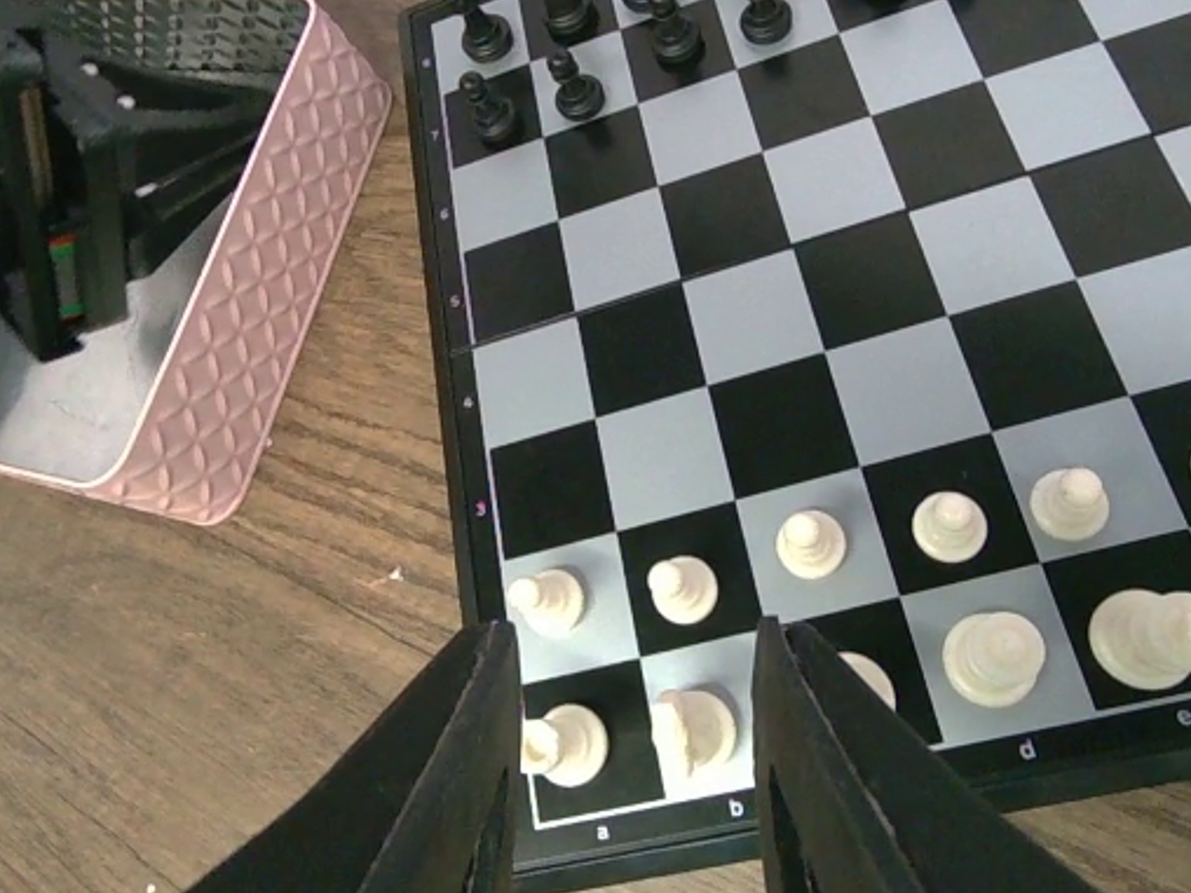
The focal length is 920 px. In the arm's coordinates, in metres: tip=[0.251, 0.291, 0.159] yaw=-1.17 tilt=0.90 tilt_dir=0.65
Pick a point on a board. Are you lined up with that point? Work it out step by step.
Board: pixel (990, 233)
Spot straight below the gripper: (796, 729)
Gap right in the picture ≈ 0.057 m
Gap up in the picture ≈ 0.117 m
Picture right, in the arm's axes = (cos(yaw), sin(yaw)) = (cos(-1.17), sin(-1.17)) = (0.390, -0.921)
Picture up, in the arm's axes = (-sin(yaw), cos(yaw)) = (0.921, 0.390)
Move = gap right · picture right + gap up · picture up = 0.057 · (0.390, -0.921) + 0.117 · (0.921, 0.390) = (0.130, -0.007) m
New position = tip + move = (0.251, 0.291) + (0.130, -0.007) = (0.381, 0.284) m
Distance to move = √(0.130² + (-0.007)²) = 0.130 m
Lined up (within 0.02 m)? 0.130 ≥ 0.02, so no
